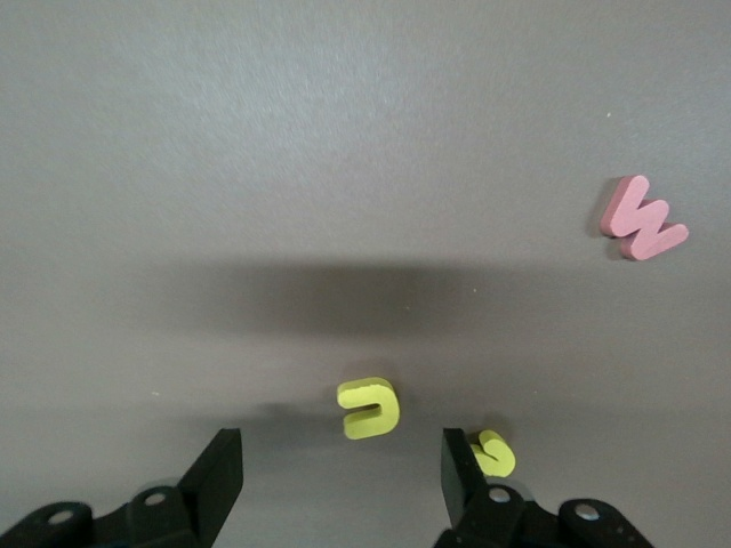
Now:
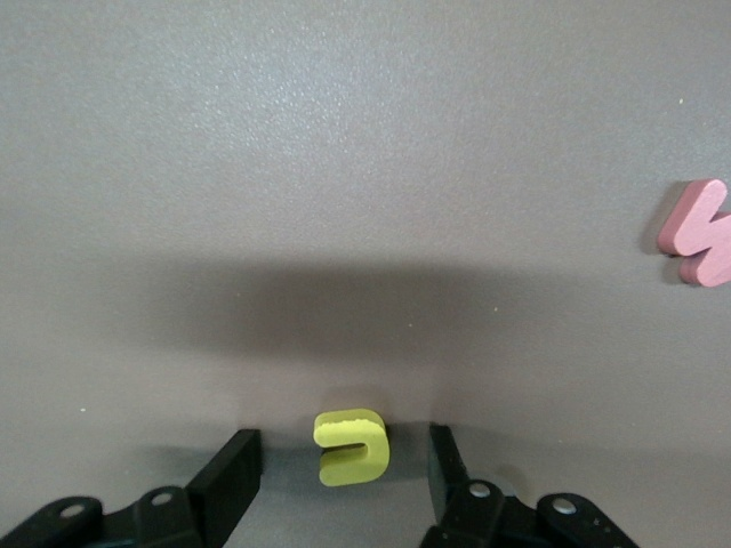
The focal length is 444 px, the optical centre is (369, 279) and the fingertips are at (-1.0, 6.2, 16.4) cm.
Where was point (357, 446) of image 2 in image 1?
[373, 406]
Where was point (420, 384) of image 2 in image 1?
[420, 355]
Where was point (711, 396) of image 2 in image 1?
[656, 348]
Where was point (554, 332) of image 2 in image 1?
[524, 305]
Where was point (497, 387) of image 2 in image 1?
[482, 353]
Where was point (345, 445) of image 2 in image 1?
[363, 406]
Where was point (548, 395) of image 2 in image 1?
[525, 357]
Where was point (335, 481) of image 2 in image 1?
[357, 435]
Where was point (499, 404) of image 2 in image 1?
[485, 367]
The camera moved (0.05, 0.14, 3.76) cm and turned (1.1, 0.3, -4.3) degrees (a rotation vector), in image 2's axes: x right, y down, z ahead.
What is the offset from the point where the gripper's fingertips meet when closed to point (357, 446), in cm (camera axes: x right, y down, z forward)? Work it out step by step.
Match in image 1: (373, 406)
Lens distortion: small
Corrected for the turn = (373, 406) rotated by (-1.1, -0.3, 4.3) degrees = (361, 415)
Parallax in y = 415 - 446 = -31 px
Pixels from centre = 415 - 279 = 136 px
Depth = (focal length · move down - pixels from centre · move ahead) / parallax = (444 · 0.14 - 136 · 3.76) / (-31) = (62.16 - 511.36) / (-31) = -449.2 / (-31) = 14.5 cm
Right of the camera = (x - centre x) · depth / focal length = (357 - 369) · 14.5 / 444 = -0.4 cm
Down from the camera = (y - centre y) · depth / focal length = (446 - 279) · 14.5 / 444 = 5.5 cm
Offset = (right, down, depth) - fingertips = (-0.4, 5.5, 14.5) - (-1.0, 6.2, 16.4) = (0.6, -0.7, -1.9) cm
Would the fingertips close on that exact spot? yes
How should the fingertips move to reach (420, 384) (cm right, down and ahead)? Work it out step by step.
Match in image 1: (420, 355)
Lens distortion: small
Corrected for the turn = (420, 355) rotated by (-1.1, -0.3, 4.3) degrees = (412, 367)
Parallax in y = 367 - 384 = -17 px
Pixels from centre = 367 - 279 = 88 px
Depth = (focal length · move down - pixels from centre · move ahead) / parallax = (444 · 0.14 - 88 · 3.76) / (-17) = (62.16 - 330.88) / (-17) = -268.72 / (-17) = 15.8 cm
Right of the camera = (x - centre x) · depth / focal length = (420 - 369) · 15.8 / 444 = 1.8 cm
Down from the camera = (y - centre y) · depth / focal length = (384 - 279) · 15.8 / 444 = 3.7 cm
Offset = (right, down, depth) - fingertips = (1.8, 3.7, 15.8) - (-1.0, 6.2, 16.4) = (2.8, -2.5, -0.6) cm
Would the fingertips close on that exact spot? no
